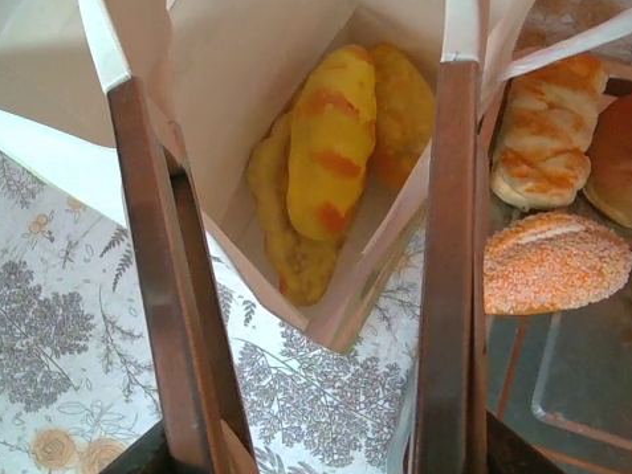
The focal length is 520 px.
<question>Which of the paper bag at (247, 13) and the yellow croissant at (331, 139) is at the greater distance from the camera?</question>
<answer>Farther: the yellow croissant</answer>
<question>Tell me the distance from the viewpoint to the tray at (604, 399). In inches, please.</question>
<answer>Close to 13.5 in.</answer>
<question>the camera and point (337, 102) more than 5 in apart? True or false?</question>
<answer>True</answer>
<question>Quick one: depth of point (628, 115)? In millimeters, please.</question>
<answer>I'd say 342 mm.</answer>
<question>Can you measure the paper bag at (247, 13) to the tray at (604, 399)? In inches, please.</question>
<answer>Roughly 12.9 in in a straight line.</answer>
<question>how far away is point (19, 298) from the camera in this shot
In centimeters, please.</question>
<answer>I'd say 38.3 cm.</answer>
